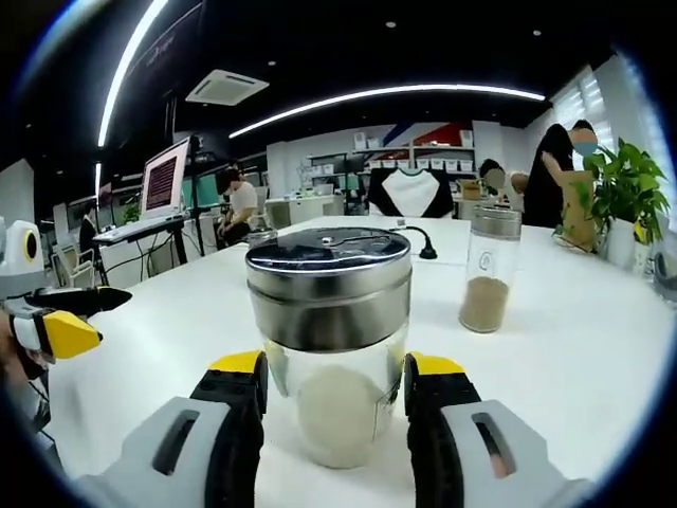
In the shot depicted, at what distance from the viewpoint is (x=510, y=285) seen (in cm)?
16.9

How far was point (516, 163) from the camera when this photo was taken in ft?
10.306

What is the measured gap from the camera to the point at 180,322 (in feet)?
0.755

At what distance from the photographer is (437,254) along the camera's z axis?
0.429 m

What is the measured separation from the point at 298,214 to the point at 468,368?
3.291 metres

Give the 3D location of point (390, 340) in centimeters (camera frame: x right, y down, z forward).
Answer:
(1.6, 2.6, 6.2)

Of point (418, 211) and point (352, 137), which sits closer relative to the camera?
point (418, 211)

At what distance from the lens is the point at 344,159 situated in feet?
11.675

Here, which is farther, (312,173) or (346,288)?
(312,173)

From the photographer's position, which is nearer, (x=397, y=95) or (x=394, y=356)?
(x=394, y=356)

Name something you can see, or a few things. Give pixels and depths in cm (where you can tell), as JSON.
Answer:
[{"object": "white table", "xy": [591, 372]}, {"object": "seasoning bottle", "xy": [330, 359], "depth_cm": 5.7}]

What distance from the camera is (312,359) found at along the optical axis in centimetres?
5.7

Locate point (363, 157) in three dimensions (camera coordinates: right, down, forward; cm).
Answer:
(44.5, -164.5, 352.7)

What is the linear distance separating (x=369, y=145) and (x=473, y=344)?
5.158 m

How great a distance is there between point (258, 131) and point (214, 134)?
4.315 metres

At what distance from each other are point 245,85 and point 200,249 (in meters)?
2.212

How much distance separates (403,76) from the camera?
2.597m

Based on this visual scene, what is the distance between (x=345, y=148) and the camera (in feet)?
16.132
